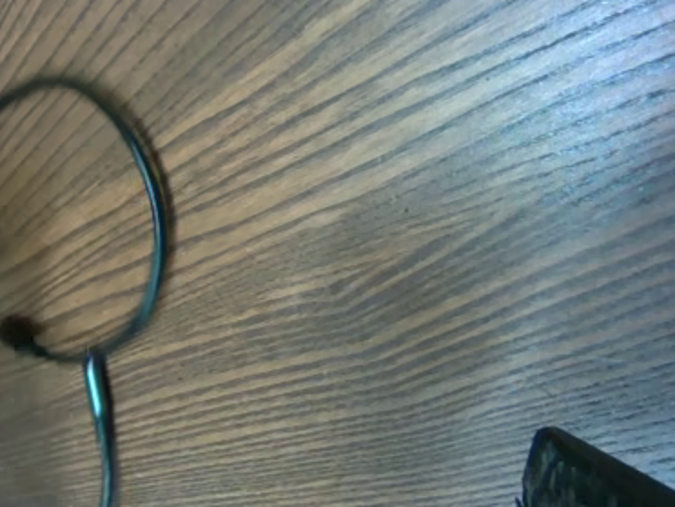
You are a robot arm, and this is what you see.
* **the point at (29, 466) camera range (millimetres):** 287
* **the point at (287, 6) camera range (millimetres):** 178
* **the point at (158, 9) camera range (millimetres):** 199
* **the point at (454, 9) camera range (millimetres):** 159
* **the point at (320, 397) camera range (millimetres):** 199
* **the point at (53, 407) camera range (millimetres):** 268
